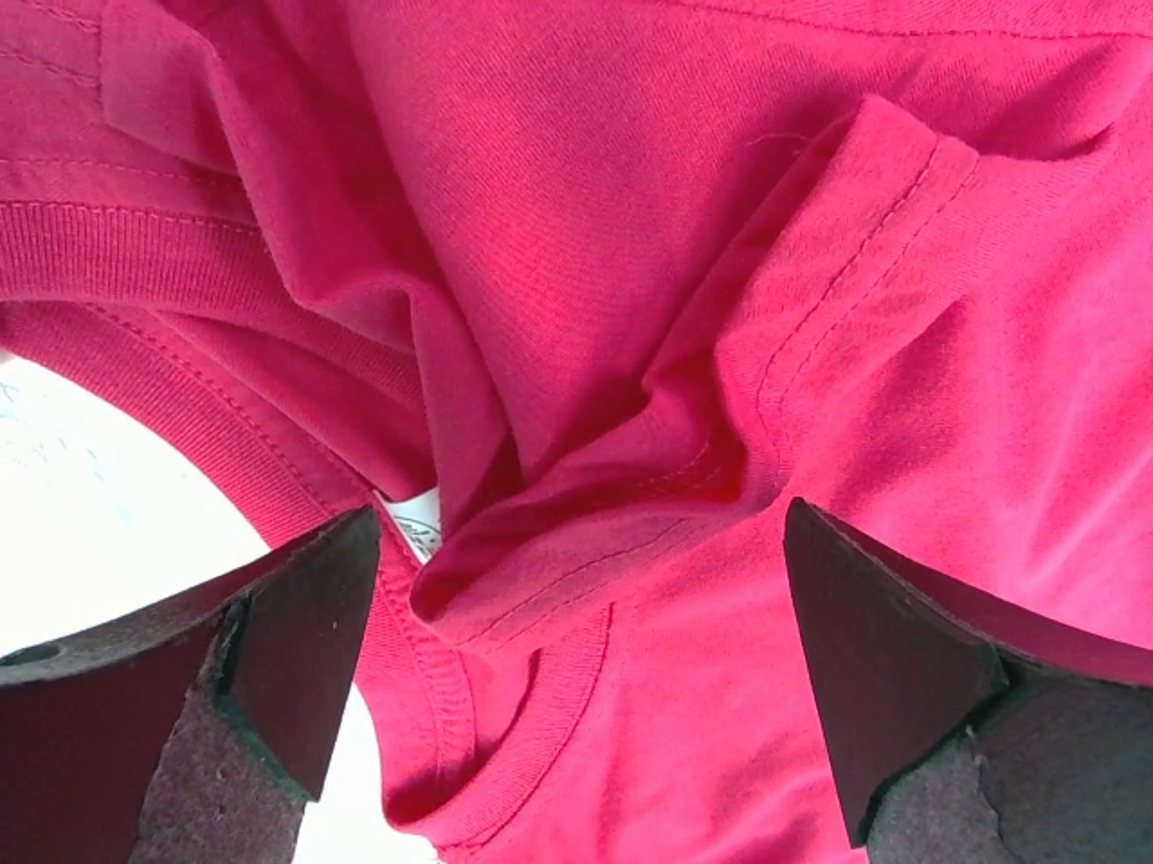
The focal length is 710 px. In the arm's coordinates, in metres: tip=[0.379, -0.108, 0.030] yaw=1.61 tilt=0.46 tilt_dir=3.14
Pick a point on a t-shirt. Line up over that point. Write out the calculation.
T-shirt: pixel (626, 274)
Going straight down, the gripper lands at: (578, 522)
Error right in the picture ≈ 0.010 m
Error up in the picture ≈ 0.052 m
Picture right, in the arm's axes = (cos(yaw), sin(yaw)) = (cos(1.61), sin(1.61)) = (-0.039, 0.999)
Picture up, in the arm's axes = (-sin(yaw), cos(yaw)) = (-0.999, -0.039)
Move = error right × picture right + error up × picture up = 0.010 × (-0.039, 0.999) + 0.052 × (-0.999, -0.039) = (-0.052, 0.008) m
Target = tip + move = (0.379, -0.108) + (-0.052, 0.008) = (0.327, -0.100) m
Distance to move = √((-0.052)² + 0.008²) = 0.053 m
Lined up already (within 0.02 m)? 0.053 ≥ 0.02, so no
